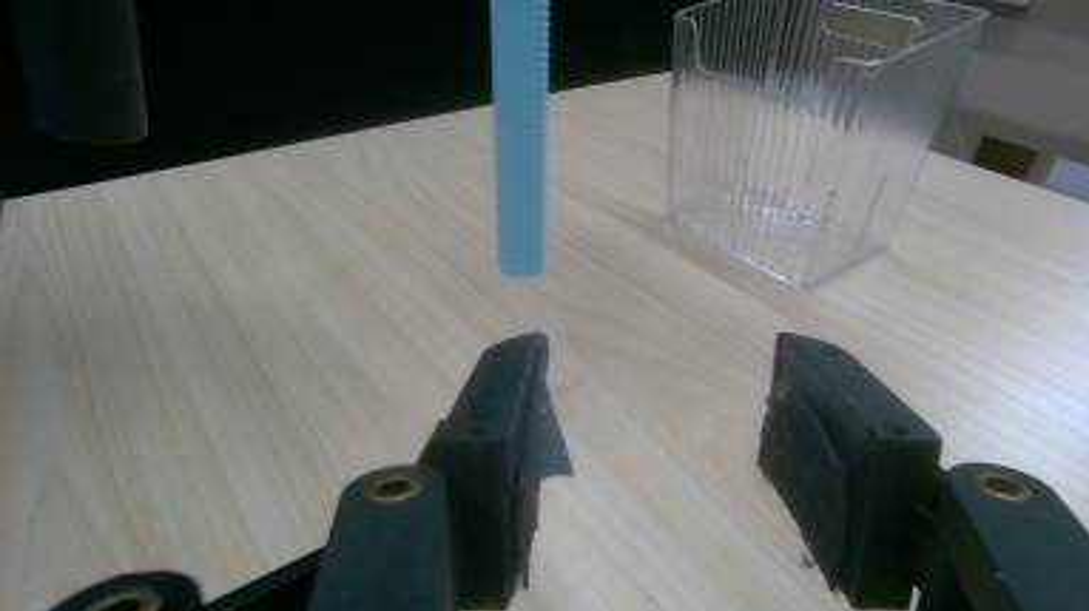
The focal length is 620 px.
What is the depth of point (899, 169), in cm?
29.0
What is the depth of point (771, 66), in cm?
34.2
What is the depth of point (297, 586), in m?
0.06
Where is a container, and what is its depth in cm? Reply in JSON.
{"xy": [777, 52], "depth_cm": 33.9}
